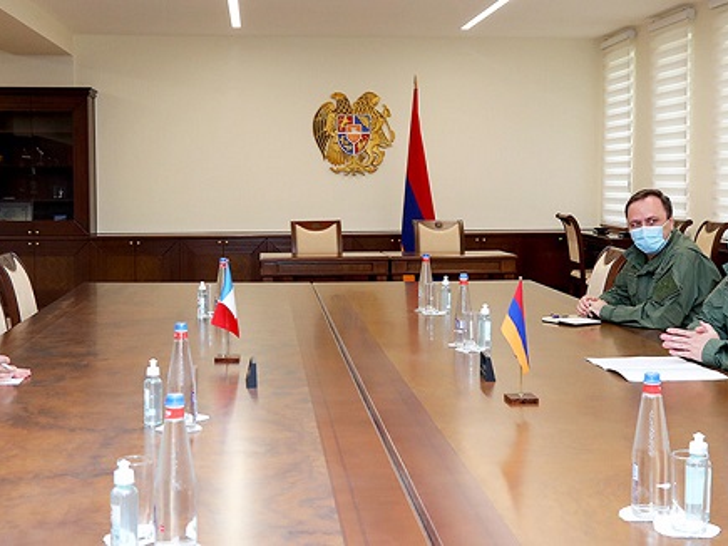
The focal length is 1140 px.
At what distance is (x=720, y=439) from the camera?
2373 millimetres

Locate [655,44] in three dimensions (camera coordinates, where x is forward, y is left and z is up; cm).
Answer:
(938, -237, 186)

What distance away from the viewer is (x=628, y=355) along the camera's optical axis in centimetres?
347

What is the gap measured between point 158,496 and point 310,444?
709 millimetres

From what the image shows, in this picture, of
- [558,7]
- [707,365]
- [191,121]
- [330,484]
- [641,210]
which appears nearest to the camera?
[330,484]

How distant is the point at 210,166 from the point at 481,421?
26.6 feet

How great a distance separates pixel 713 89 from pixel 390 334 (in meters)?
5.26

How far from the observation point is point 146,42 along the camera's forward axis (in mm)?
10219

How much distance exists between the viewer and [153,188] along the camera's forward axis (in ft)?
34.0

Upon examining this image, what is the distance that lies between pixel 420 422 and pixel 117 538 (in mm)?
1067

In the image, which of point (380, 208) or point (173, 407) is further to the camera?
point (380, 208)

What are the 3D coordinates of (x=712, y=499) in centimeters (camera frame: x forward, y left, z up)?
(193, -58, -38)

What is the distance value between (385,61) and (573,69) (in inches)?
68.7

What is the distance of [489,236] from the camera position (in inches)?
409

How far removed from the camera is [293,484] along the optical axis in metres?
2.01

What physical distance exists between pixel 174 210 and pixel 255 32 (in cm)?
176

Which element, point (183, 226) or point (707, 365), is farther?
point (183, 226)

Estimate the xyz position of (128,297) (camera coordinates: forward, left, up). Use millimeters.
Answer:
(5127, 1065, -110)

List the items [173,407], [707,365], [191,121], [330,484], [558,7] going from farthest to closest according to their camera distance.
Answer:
[191,121]
[558,7]
[707,365]
[330,484]
[173,407]

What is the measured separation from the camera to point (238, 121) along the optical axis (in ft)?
34.0

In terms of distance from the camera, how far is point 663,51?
9.22 meters

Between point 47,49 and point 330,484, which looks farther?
point 47,49

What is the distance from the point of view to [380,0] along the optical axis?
827 centimetres
